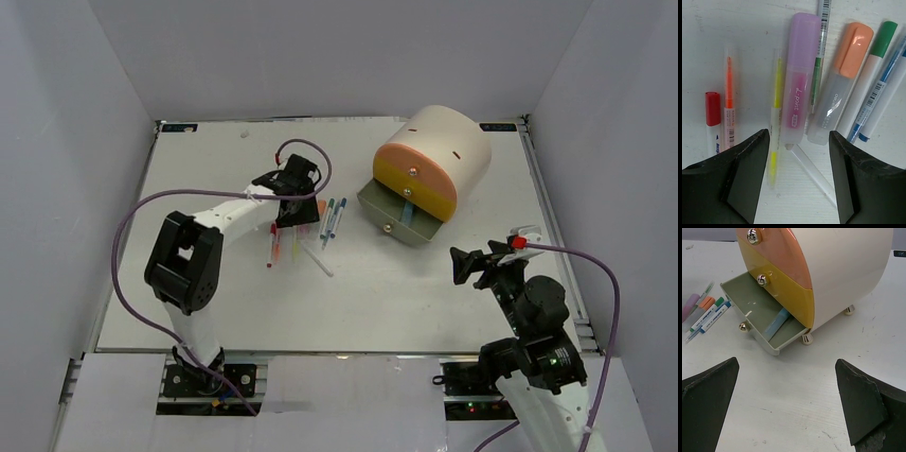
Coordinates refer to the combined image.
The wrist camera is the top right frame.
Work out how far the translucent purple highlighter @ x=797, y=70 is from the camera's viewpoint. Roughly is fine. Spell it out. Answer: Sixteen centimetres.
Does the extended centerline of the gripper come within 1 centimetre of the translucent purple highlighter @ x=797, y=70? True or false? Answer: False.
